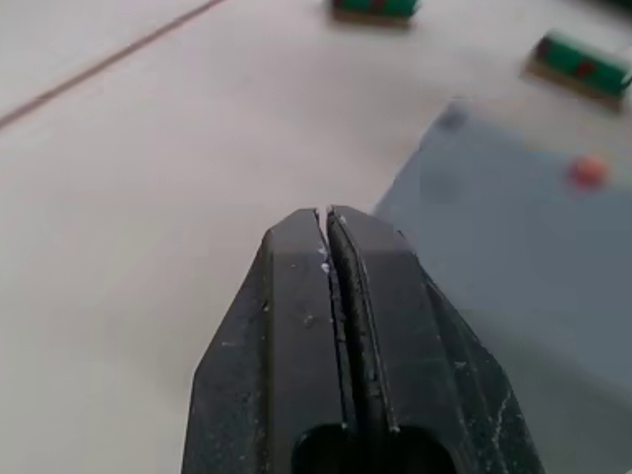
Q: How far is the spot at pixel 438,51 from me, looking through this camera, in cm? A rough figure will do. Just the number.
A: 33
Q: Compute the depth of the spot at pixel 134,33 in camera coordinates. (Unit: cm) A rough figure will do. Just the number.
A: 29
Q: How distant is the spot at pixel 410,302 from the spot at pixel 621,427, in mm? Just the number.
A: 92
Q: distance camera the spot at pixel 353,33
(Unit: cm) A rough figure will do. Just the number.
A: 33
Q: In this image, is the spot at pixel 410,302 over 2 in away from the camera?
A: Yep
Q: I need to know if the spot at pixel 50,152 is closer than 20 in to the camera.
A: Yep
